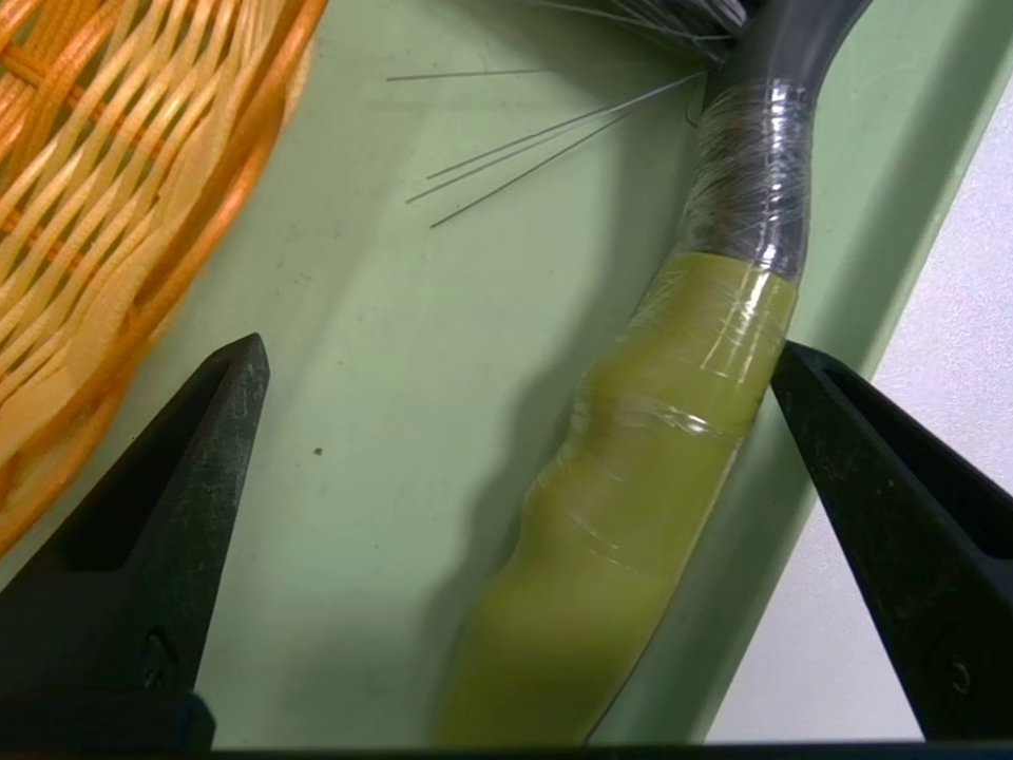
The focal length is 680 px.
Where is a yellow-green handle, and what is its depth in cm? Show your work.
Location: (572, 605)
Endpoints: (539, 477), (691, 548)
Span in the image = sqrt((691 - 539)^2 + (548 - 477)^2) = 168 px
Physical span: about 2.6 cm
Distance = focal length * physical span / span in the image = 680 * 2.6 / 168 = 10.5 cm
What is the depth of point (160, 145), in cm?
10.8
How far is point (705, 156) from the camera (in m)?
0.112
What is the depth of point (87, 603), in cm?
6.9
